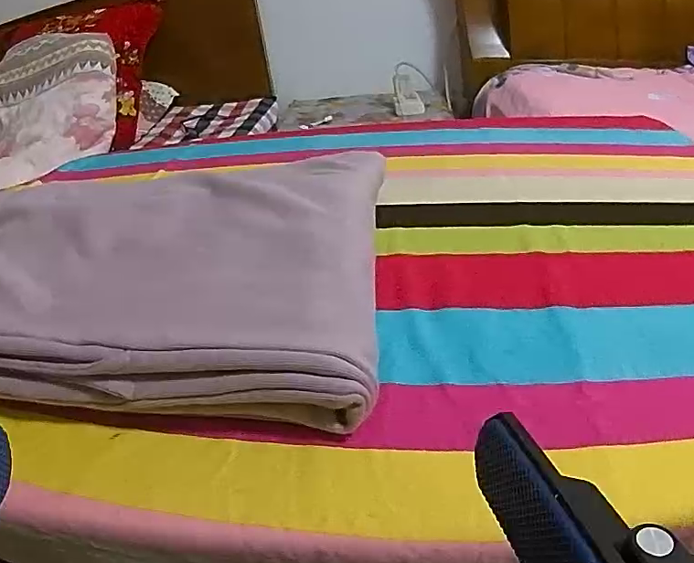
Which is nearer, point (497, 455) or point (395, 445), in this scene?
point (497, 455)

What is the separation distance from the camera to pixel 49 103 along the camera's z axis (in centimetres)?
124.8

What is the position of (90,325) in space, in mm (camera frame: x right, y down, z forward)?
(-123, 22, 253)

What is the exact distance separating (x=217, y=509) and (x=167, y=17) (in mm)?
1724

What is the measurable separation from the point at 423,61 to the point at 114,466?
1659 millimetres

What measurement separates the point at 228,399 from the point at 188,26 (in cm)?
165.9

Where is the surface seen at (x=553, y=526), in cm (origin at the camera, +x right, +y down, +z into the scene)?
(3.5, 3.9, 8.1)

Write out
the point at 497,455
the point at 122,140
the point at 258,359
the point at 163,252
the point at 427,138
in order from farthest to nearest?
1. the point at 122,140
2. the point at 427,138
3. the point at 163,252
4. the point at 258,359
5. the point at 497,455

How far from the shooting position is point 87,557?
198mm

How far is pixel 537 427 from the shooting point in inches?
9.21

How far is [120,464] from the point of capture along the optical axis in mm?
231

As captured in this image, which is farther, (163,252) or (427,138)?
(427,138)

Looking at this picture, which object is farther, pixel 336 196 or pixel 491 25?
pixel 491 25

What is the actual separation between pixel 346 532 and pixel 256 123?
1.394 meters

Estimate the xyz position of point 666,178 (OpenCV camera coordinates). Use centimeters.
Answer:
(30.1, -9.0, 45.9)

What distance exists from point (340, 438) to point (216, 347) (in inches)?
2.63

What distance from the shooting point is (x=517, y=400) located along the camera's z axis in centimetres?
25.0

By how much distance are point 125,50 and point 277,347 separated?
1.504 m

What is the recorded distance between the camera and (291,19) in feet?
5.286

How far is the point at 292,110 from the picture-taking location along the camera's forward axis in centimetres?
164.9

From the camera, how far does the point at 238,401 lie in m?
0.236

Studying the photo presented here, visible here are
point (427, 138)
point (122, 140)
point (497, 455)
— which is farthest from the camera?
point (122, 140)

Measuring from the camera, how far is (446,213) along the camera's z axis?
42.7 cm
